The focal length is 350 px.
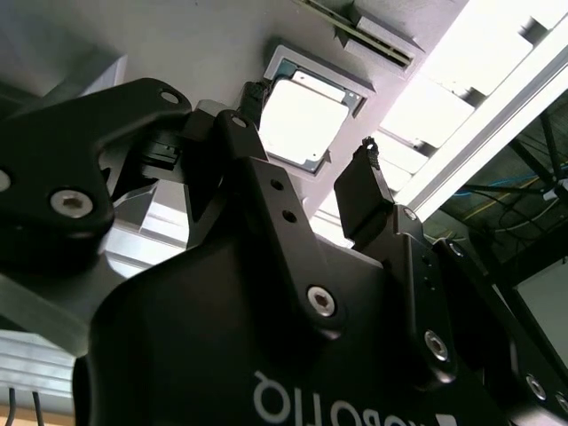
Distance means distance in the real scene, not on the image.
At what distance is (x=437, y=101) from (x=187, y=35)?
0.471 feet

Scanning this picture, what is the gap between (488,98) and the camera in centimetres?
20.4

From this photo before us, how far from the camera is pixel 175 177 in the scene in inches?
4.78

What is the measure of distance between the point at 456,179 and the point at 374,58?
4.85 inches

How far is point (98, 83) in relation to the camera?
0.528 feet

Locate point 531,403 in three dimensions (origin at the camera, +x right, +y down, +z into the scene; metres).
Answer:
(0.061, 0.047, 0.086)

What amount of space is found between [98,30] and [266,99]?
0.089 metres

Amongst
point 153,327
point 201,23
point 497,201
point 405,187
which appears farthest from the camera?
point 497,201

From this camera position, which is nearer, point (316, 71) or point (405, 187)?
point (316, 71)

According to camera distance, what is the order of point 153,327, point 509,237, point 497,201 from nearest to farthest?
point 153,327, point 497,201, point 509,237

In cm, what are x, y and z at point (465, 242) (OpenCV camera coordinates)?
(76.5, 12.9, 145.8)

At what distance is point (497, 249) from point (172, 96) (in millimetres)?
1677

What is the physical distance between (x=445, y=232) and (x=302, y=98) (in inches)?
54.65

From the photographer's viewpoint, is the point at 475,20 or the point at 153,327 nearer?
the point at 153,327

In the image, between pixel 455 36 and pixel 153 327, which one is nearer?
pixel 153 327

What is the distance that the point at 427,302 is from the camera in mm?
89

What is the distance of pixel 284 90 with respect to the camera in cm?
17.8

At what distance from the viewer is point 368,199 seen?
0.145 meters

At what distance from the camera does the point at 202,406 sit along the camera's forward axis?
5.3cm

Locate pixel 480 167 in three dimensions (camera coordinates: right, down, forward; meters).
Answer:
(0.133, -0.030, 0.235)

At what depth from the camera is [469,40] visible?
0.601 feet

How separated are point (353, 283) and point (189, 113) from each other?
0.245 feet

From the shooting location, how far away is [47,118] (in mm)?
79
